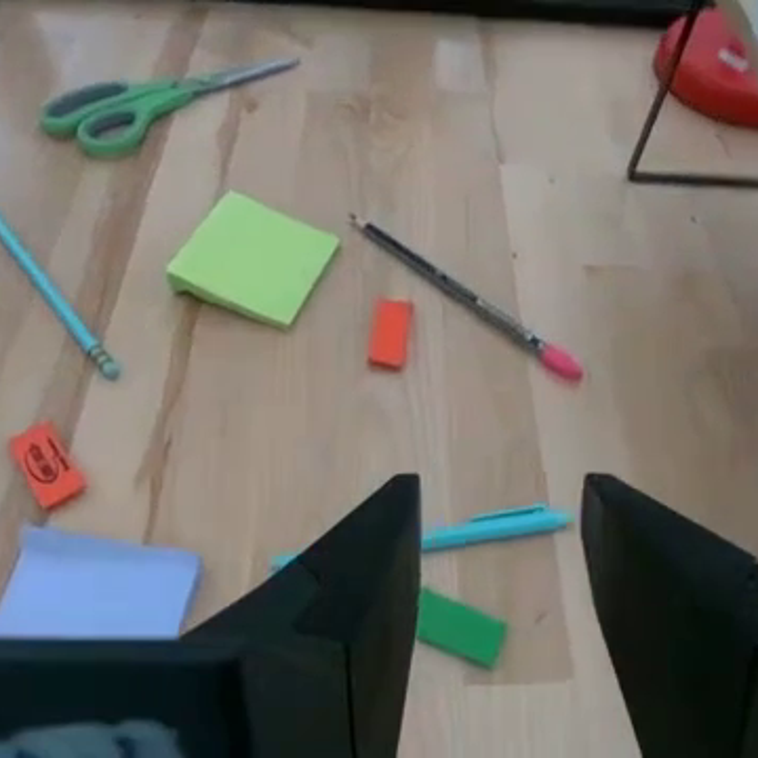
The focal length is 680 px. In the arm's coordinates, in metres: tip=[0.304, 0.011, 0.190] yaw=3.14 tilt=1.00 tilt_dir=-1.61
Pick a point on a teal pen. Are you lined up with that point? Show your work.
Teal pen: pixel (485, 529)
Spot straight below the gripper: (428, 732)
Error right in the image: about 0.026 m
Error up in the image: about 0.086 m
Image right, in the arm's axes = (cos(yaw), sin(yaw)) = (cos(3.14), sin(3.14)) = (-1.000, 0.002)
Image up, in the arm's axes = (-sin(yaw), cos(yaw)) = (-0.002, -1.000)
Move = error right * image right + error up * image up = 0.026 * (-1.000, 0.002) + 0.086 * (-0.002, -1.000) = (-0.026, -0.086) m
New position = tip + move = (0.304, 0.011) + (-0.026, -0.086) = (0.278, -0.075) m
Distance to move = sqrt((-0.026)^2 + (-0.086)^2) = 0.090 m
Lined up (within 0.02 m)? 0.090 >= 0.02, so no
